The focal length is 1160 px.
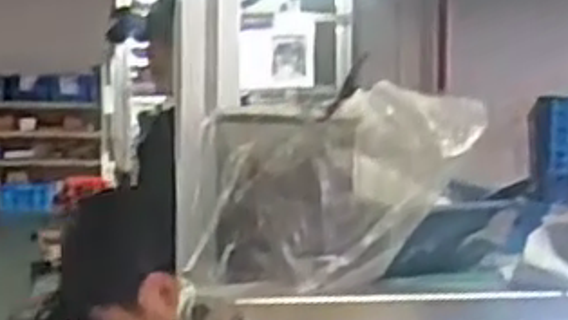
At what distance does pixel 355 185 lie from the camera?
65.9 cm

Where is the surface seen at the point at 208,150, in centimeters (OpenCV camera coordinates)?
(-4.3, -0.5, 66.6)

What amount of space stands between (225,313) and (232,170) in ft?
0.28

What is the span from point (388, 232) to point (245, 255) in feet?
0.26

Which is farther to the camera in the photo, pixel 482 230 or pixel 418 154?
pixel 482 230

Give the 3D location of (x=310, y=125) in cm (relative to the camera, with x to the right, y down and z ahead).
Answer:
(1.4, -1.8, 62.4)

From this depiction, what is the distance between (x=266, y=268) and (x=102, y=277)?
871 mm

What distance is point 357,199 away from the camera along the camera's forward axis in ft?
2.07

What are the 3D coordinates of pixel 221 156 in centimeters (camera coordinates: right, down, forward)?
(-3.5, -0.2, 65.1)

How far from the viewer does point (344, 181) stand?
65.1 centimetres

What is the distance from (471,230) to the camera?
692 mm

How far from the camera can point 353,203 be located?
0.63m

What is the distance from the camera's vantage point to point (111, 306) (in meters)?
1.47

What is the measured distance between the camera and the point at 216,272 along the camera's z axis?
0.66m

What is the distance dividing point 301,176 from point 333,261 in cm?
5.0

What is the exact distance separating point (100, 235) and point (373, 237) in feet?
2.90

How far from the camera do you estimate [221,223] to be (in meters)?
0.65

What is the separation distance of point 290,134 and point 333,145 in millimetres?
26

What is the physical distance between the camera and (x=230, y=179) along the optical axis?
645mm

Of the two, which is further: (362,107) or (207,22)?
(207,22)
